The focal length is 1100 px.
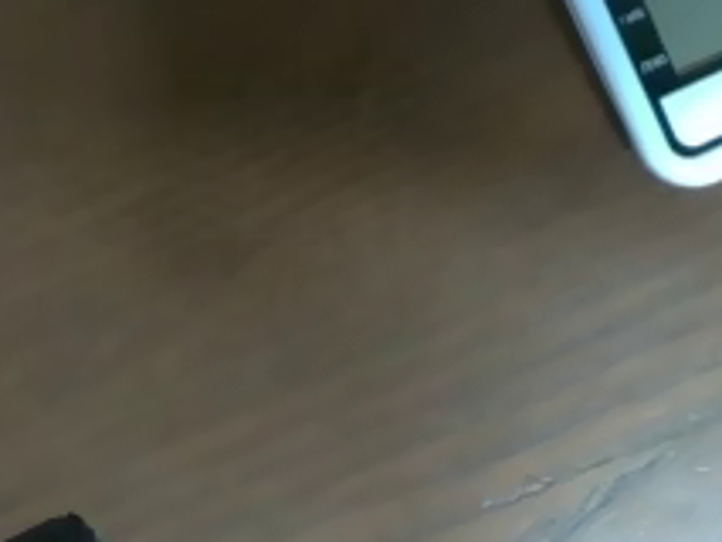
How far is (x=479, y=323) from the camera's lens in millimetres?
240

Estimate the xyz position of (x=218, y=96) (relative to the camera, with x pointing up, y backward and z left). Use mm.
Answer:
(37, -248, 28)

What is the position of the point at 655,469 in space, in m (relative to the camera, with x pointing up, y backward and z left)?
(-0.043, -0.234, -0.064)

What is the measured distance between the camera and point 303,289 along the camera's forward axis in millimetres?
245

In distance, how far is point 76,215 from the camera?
0.827 feet

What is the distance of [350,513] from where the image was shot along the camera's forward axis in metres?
0.243

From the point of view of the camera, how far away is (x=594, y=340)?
236 millimetres

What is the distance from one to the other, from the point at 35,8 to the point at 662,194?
0.139m

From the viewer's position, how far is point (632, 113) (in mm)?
219

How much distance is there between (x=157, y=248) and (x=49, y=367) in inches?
1.28

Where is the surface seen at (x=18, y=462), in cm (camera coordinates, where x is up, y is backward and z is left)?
(-3.9, -25.3, 6.7)

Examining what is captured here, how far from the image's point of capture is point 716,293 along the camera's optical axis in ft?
0.762

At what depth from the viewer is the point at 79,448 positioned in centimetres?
25.1

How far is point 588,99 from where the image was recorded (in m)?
0.237

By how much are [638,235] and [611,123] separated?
0.025m

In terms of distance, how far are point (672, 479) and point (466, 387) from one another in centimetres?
4.9

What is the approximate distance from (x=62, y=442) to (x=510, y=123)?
114 mm
